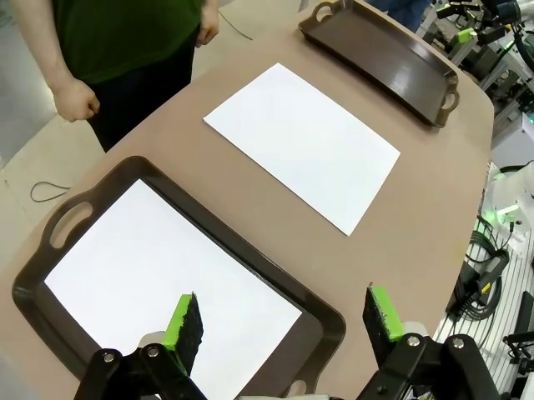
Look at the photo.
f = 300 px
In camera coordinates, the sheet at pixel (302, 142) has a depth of 49.6 centimeters.
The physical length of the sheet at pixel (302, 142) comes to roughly 29.8 centimeters.
